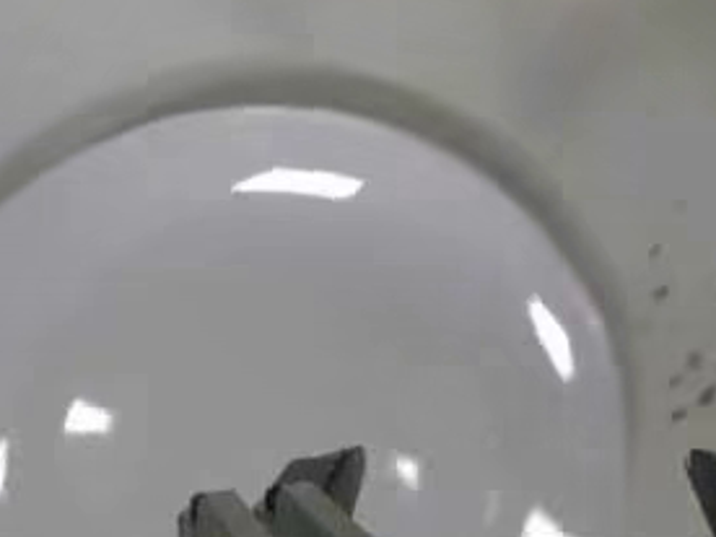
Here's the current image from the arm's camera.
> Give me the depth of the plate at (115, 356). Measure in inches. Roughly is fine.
15 in
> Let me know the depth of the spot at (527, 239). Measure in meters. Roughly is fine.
0.38 m
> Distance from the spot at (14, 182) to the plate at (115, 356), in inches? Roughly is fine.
3 in
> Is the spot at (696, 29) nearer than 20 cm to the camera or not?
no
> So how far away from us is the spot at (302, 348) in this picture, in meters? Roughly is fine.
0.39 m
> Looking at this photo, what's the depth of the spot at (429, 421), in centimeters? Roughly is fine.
40 cm
